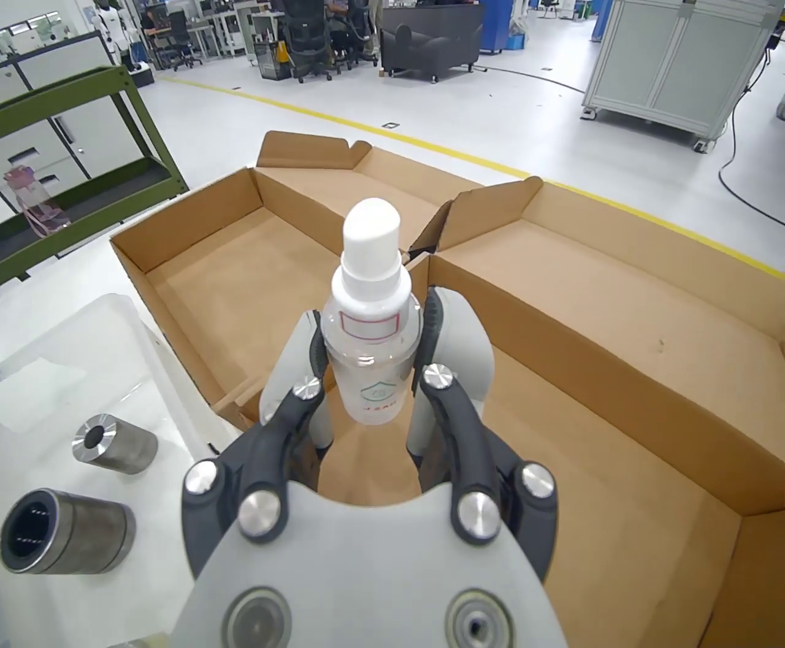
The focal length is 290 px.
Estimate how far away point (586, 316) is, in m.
0.226
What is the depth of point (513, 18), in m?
2.992
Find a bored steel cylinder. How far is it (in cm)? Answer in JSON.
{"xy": [113, 443], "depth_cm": 21.3}
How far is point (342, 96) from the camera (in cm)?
265.2
